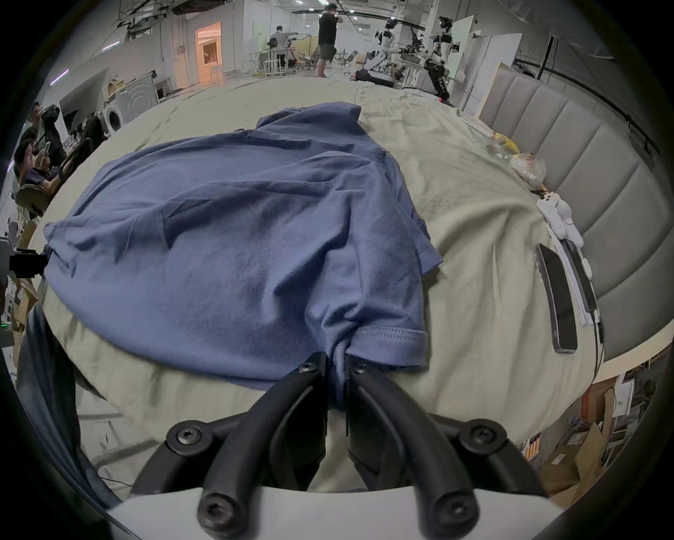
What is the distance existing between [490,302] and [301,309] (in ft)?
0.54

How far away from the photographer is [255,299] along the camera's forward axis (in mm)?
125

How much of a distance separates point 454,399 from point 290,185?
21.6 centimetres

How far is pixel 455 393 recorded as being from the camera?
0.11 meters

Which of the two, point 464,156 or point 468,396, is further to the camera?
point 464,156

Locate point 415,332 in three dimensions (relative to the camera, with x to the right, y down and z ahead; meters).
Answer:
(0.047, 0.037, 0.109)

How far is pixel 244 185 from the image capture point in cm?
15.9

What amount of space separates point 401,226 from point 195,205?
0.18 meters

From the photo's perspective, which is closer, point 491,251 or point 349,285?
point 349,285

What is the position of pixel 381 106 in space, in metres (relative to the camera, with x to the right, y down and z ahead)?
(0.112, -0.415, 0.389)

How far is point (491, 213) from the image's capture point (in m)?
0.21

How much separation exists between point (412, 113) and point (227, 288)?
1.915 feet

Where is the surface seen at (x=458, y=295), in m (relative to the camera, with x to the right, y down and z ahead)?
(0.101, 0.021, 0.145)

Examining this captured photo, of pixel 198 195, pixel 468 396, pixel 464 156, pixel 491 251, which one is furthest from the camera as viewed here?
pixel 464 156

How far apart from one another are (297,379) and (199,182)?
22.8 centimetres

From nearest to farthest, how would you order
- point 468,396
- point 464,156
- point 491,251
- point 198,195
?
point 468,396, point 198,195, point 491,251, point 464,156

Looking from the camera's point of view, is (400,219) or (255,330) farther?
(400,219)

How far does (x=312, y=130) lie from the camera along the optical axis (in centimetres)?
23.3

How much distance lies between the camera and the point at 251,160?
200 mm

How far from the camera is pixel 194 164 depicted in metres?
0.20

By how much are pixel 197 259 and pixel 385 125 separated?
14.90 inches

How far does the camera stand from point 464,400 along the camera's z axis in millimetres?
104

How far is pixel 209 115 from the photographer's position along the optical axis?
0.30m
